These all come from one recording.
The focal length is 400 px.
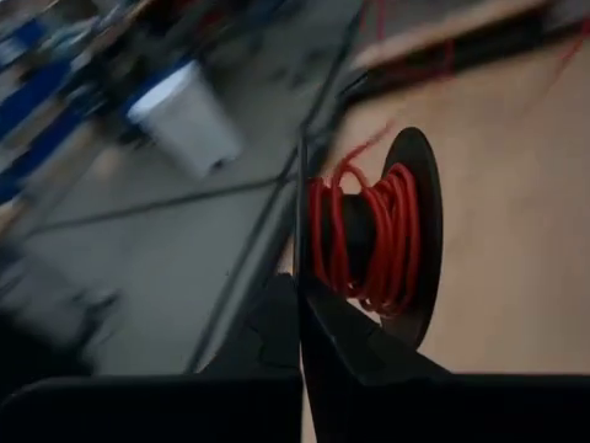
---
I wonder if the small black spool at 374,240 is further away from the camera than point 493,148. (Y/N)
N.
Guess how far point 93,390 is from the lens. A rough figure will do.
34 millimeters.
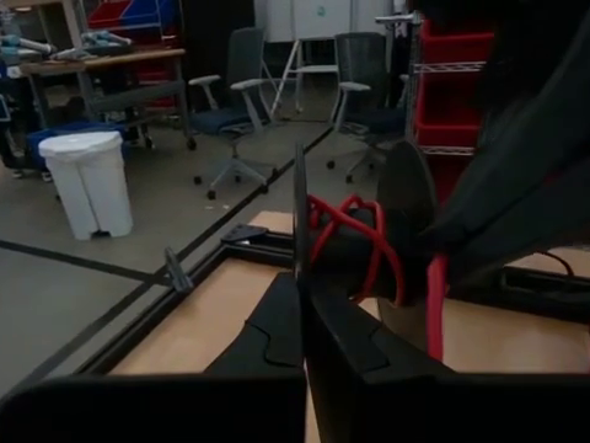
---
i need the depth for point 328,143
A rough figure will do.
3911 millimeters.
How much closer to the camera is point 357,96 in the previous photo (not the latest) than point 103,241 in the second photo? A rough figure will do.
1719 millimeters.
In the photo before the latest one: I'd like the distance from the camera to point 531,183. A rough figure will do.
376 millimeters.
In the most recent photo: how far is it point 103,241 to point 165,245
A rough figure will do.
418 millimeters.
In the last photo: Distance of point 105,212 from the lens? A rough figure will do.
2342 millimeters.
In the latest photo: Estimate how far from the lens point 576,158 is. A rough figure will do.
74 millimeters.
